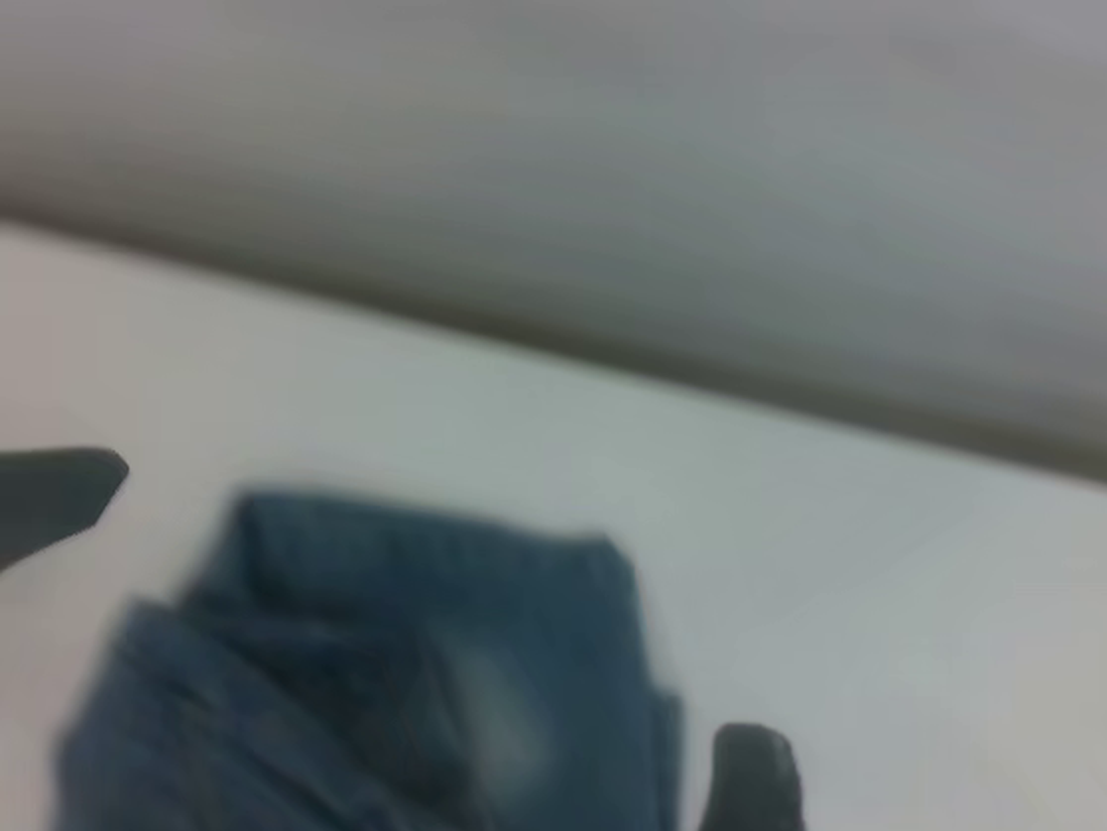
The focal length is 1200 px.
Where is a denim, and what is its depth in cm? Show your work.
Pixel: (393, 732)
Opposite edges: (76, 721), (677, 721)
Size in pixels = 677 - 76 = 601 px
True size ≈ 28.8 cm
Distance from the camera = focal length · true size / size in pixels = 1200 · 28.8 / 601 = 57.5 cm
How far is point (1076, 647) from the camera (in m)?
0.604
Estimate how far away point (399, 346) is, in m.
0.689
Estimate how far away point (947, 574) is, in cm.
62.2
